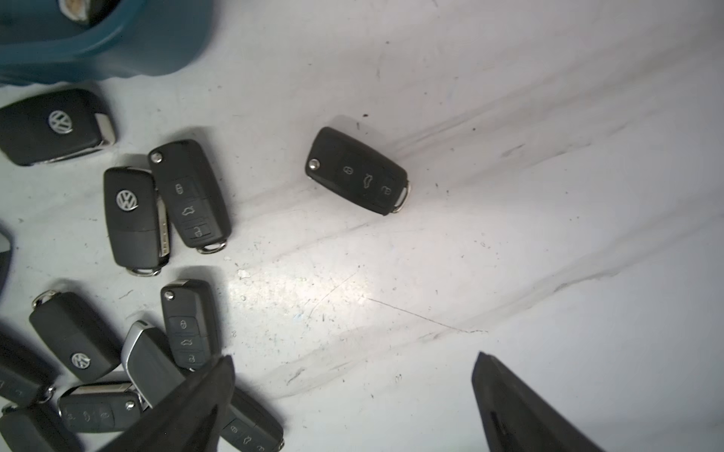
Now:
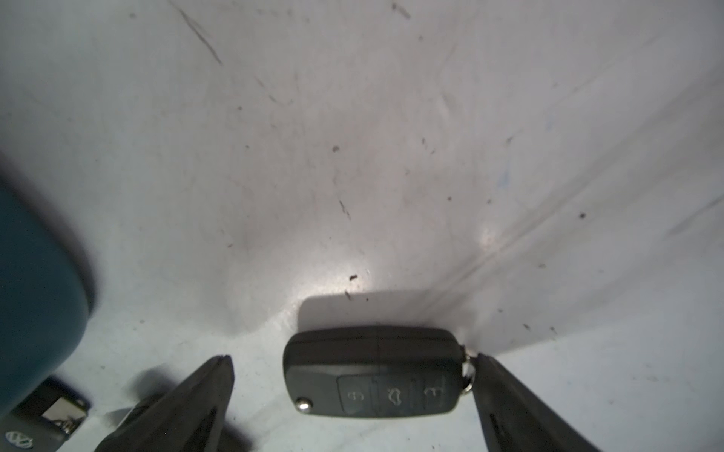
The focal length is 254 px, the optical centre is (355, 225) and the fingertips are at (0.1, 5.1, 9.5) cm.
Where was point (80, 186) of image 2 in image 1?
out of view
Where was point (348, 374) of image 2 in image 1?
[350, 153]
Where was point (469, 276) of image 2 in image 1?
[420, 141]
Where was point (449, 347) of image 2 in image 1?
[402, 169]
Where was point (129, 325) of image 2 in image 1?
[207, 85]
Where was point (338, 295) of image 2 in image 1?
[354, 122]
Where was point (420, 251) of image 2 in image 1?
[403, 115]
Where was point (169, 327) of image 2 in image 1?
[236, 99]
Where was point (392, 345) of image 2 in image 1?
[375, 154]
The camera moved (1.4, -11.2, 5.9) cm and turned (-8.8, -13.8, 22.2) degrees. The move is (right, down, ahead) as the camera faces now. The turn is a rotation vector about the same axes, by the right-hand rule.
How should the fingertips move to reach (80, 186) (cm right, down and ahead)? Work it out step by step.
In image 1: out of view, so can't triangulate
Depth by eye ≈ 8.5 cm
Right of the camera = (x - centre x) * depth / focal length = (80 - 355) * 8.5 / 254 = -9.2 cm
Down from the camera = (y - centre y) * depth / focal length = (186 - 225) * 8.5 / 254 = -1.3 cm
Offset = (right, down, depth) - fingertips = (-9.2, -1.3, 8.5) - (0.1, 5.1, 9.5) = (-9.3, -6.4, -1.0) cm
Would closing now pinch that exact spot? no
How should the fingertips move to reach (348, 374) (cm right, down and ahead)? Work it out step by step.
In image 1: (350, 153)
Lens distortion: small
Without the rotation = (350, 153) rotated by (8.8, 13.8, -22.2) degrees = (375, 104)
Shift in y = 104 - 374 = -270 px
Pixels from centre = 104 - 225 = -121 px
Depth = (focal length * move down - pixels from centre * move ahead) / shift = (254 * (-11.2) - (-121) * 5.9) / (-270) = (-2844.8 - (-713.9)) / (-270) = -2130.9 / (-270) = 7.9 cm
Right of the camera ≈ -0.2 cm
Down from the camera ≈ 4.3 cm
Offset = (right, down, depth) - fingertips = (-0.2, 4.3, 7.9) - (0.1, 5.1, 9.5) = (-0.3, -0.8, -1.6) cm
Would closing now pinch that exact spot? maybe
